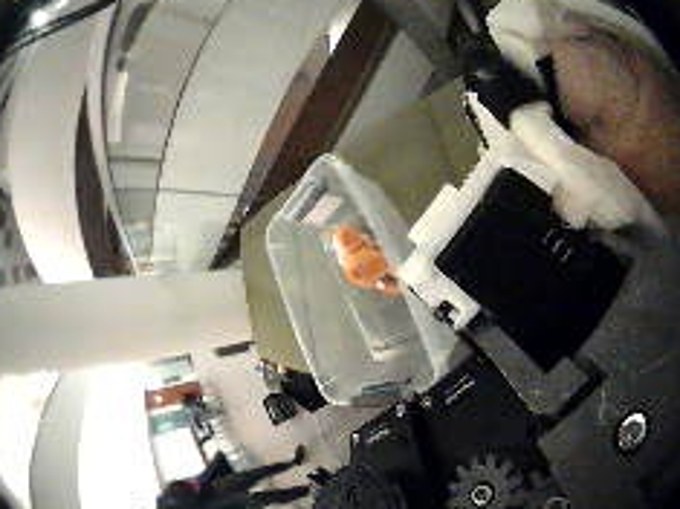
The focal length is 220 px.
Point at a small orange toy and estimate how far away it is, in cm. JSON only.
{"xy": [366, 267], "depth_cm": 44.4}
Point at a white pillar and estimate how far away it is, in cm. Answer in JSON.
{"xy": [172, 328], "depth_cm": 106.1}
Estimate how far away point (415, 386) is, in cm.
30.9
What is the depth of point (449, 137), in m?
0.386
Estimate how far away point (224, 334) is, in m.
1.279
